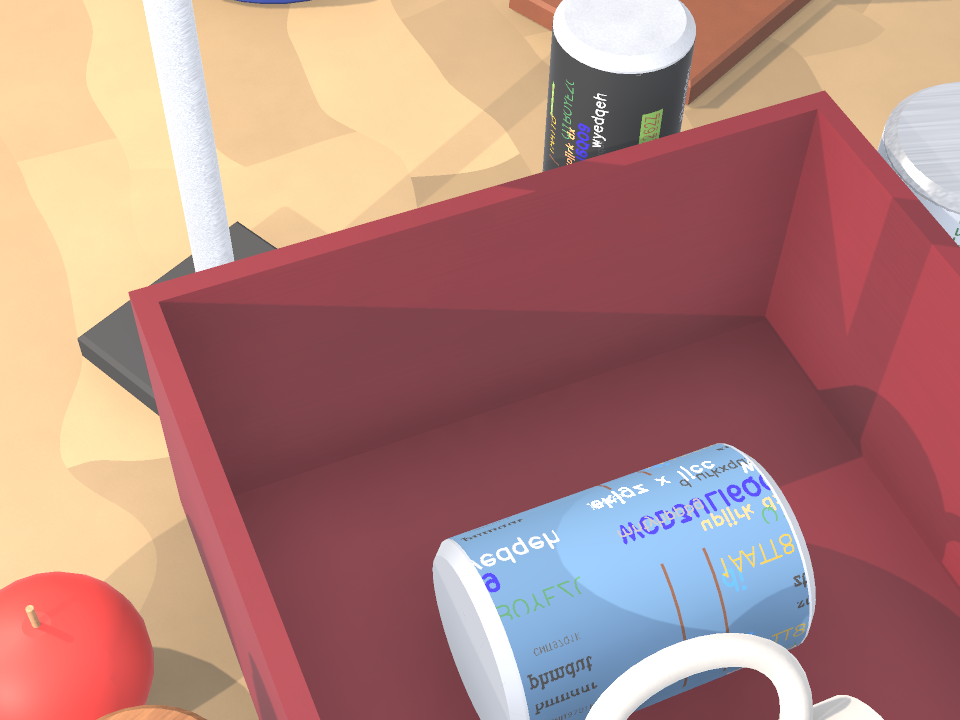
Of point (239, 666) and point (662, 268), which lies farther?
point (662, 268)

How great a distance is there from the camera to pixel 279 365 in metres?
0.52

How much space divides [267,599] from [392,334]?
15.0 cm

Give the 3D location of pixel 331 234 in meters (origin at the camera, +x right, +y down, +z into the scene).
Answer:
(-0.049, -0.042, 0.494)

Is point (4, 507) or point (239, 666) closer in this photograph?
point (239, 666)

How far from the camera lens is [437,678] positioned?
0.52m

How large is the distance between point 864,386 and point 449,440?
161mm

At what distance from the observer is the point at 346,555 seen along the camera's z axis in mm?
552

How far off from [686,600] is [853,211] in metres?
0.16

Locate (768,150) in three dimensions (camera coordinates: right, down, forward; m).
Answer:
(0.106, -0.077, 0.544)

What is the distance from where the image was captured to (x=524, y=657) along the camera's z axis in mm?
453

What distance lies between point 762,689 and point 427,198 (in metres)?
0.27

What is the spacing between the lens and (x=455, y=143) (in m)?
0.70

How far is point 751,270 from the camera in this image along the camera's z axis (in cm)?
59.7

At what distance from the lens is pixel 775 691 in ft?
1.71

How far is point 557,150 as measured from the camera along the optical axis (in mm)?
579

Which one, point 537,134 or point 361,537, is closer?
point 361,537
